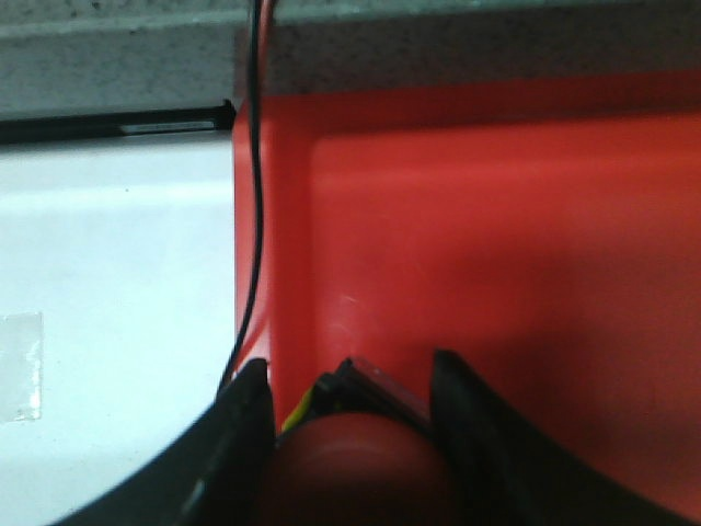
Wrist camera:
The point at (299,332) is at a depth of 19.6 cm.
From the point at (334,167) to the point at (185,457) it is 15.3 cm.
The 3D distance between the point at (286,273) and the point at (217,198) comes to 5.0 cm.
